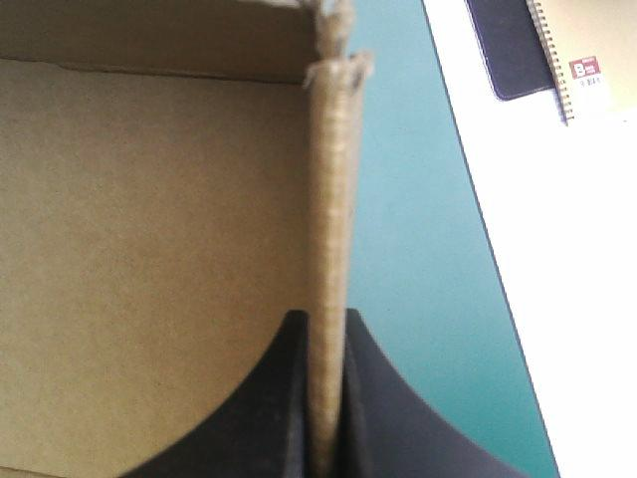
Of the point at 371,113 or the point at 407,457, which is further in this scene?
the point at 371,113

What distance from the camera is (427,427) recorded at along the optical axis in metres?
0.072

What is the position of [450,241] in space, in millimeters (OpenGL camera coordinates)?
(91, -18, -336)

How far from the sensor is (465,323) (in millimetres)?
333

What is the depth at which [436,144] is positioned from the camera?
0.340m

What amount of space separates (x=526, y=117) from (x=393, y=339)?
0.186m

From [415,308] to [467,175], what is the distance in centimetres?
9.8

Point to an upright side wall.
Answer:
(330, 200)

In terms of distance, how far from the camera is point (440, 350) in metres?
0.329

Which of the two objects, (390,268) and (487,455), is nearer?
(487,455)

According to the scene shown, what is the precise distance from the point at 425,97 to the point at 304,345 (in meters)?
0.276

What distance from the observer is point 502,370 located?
33.3 centimetres

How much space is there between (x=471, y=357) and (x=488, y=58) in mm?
212

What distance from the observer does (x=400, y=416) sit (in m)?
0.075

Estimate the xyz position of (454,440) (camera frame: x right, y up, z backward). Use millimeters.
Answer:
(19, -31, -69)

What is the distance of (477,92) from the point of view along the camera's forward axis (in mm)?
356

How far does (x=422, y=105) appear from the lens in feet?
1.118
